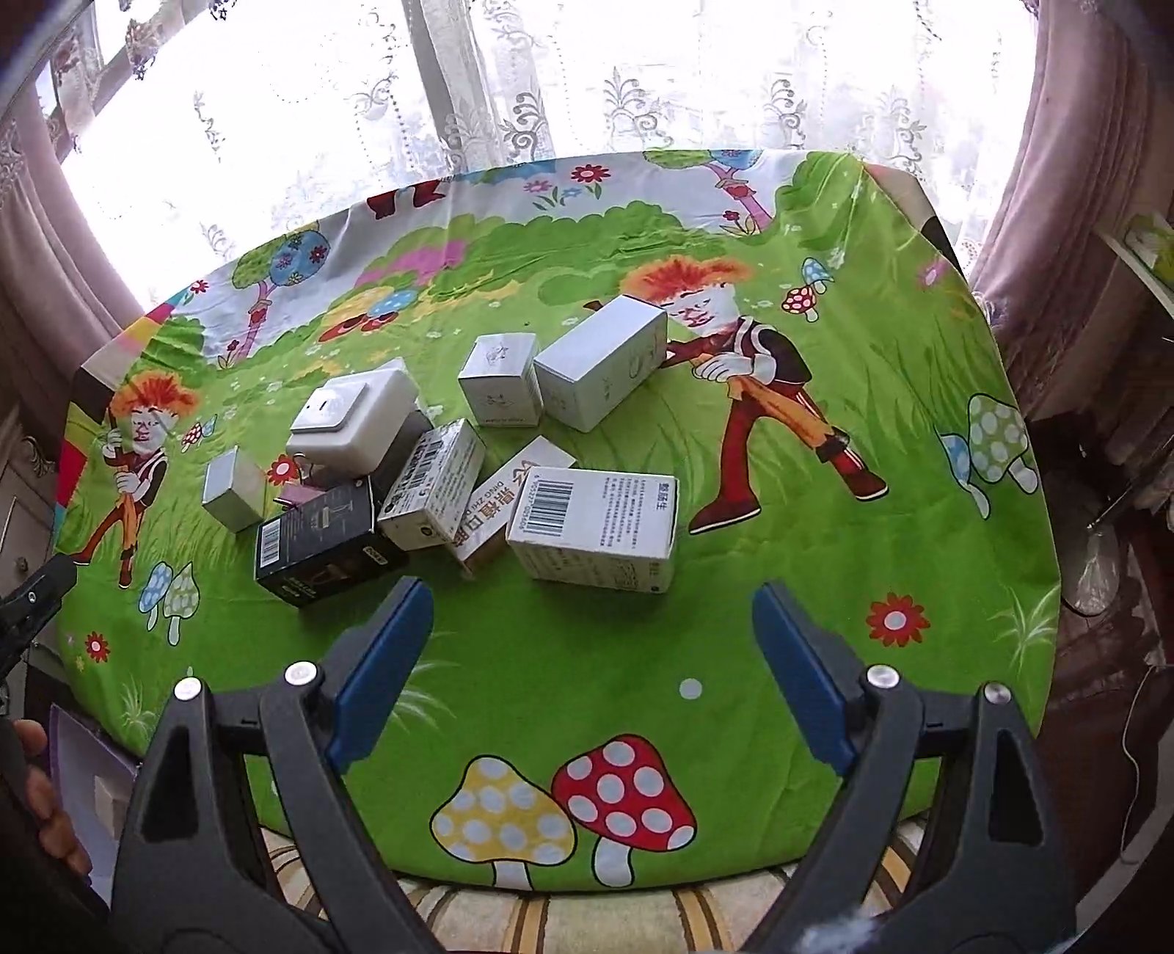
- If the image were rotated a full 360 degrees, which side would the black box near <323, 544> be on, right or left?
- Left
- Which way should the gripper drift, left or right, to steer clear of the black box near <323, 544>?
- Right
